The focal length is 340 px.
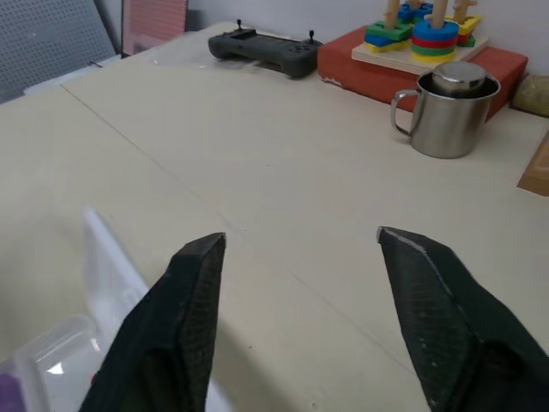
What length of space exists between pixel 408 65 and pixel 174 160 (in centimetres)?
30.6

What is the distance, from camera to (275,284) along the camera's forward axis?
0.892 feet

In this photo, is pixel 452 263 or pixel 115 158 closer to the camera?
pixel 452 263

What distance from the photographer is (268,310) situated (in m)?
0.256

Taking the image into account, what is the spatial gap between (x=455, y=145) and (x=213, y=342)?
36.6cm

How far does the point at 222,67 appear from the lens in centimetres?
63.1

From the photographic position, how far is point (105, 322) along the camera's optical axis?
251 millimetres

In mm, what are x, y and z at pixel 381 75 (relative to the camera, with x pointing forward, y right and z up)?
(452, 148, 175)

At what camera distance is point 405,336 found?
0.280 ft

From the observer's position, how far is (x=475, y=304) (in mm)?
63

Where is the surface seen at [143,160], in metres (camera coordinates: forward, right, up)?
(0.422, -0.159, 0.058)

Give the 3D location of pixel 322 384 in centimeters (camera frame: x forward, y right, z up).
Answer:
(21.4, 3.3, -11.3)

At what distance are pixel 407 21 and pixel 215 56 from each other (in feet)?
1.131

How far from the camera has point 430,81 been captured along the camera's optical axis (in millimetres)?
373

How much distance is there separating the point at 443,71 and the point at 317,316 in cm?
28.9

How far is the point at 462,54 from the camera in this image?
41.4 cm

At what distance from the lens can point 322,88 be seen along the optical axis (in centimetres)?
52.2

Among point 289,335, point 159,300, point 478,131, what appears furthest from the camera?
point 478,131

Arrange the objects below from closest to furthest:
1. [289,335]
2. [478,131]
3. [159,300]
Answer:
[159,300]
[289,335]
[478,131]

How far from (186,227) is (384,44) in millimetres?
342

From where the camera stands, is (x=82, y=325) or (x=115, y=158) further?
(x=115, y=158)

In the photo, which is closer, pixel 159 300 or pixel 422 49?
pixel 159 300

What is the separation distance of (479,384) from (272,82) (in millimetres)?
551
